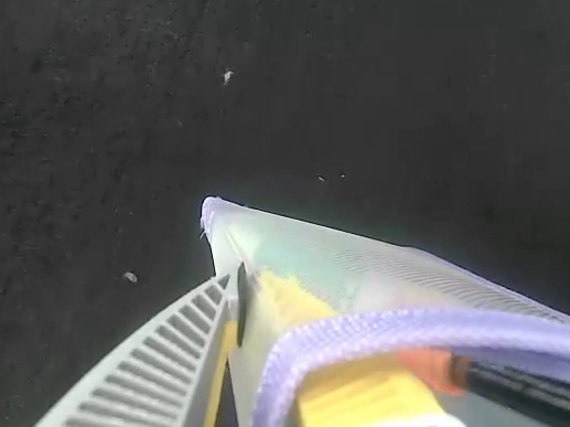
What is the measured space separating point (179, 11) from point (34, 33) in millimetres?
71

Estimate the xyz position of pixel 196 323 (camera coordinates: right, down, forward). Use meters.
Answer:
(-0.020, 0.025, 0.113)

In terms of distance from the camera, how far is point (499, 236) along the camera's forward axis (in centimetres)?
27.5

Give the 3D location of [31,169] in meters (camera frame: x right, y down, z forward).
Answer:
(-0.123, -0.021, 0.247)

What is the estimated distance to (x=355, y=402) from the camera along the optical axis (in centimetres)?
8.8

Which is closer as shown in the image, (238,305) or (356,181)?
(238,305)

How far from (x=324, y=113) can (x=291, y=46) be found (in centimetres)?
3.9

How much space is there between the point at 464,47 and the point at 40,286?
253mm

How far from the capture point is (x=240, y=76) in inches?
10.24

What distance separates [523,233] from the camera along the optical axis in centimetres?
27.7

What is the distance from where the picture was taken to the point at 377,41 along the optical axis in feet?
0.884

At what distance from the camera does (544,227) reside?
0.279 m

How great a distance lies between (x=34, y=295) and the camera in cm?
24.4

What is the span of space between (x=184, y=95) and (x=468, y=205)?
0.533 ft

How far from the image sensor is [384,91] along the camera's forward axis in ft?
0.883

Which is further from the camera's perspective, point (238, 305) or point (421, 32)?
point (421, 32)
